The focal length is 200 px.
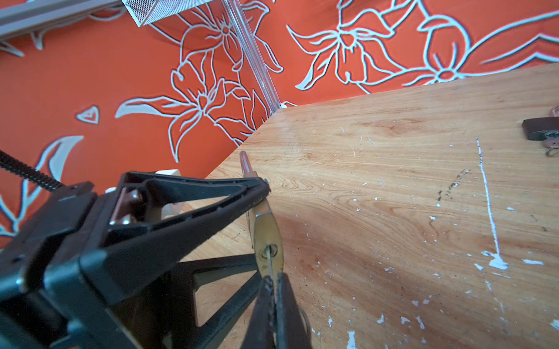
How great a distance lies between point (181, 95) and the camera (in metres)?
0.554

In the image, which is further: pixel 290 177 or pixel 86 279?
pixel 290 177

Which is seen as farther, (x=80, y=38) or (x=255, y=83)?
(x=255, y=83)

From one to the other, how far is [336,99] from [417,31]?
240mm

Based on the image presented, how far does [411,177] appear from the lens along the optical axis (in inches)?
10.99

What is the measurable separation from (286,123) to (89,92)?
0.467 m

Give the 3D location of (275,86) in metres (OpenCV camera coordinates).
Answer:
(-0.017, -0.301, 0.735)

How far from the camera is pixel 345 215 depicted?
28.0cm

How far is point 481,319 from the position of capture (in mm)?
159

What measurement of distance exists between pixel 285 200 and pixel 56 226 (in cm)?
29.4

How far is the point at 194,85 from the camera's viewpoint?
1.895ft

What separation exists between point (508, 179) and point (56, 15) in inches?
28.84

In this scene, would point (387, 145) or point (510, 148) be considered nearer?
point (510, 148)

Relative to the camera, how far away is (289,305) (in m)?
0.074

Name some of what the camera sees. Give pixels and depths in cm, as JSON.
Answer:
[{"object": "key", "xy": [269, 260], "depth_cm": 11.7}]

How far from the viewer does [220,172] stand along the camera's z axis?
0.553m

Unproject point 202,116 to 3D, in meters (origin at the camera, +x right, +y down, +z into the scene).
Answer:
(-0.231, -0.162, 0.603)

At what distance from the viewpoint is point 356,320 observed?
0.191 metres
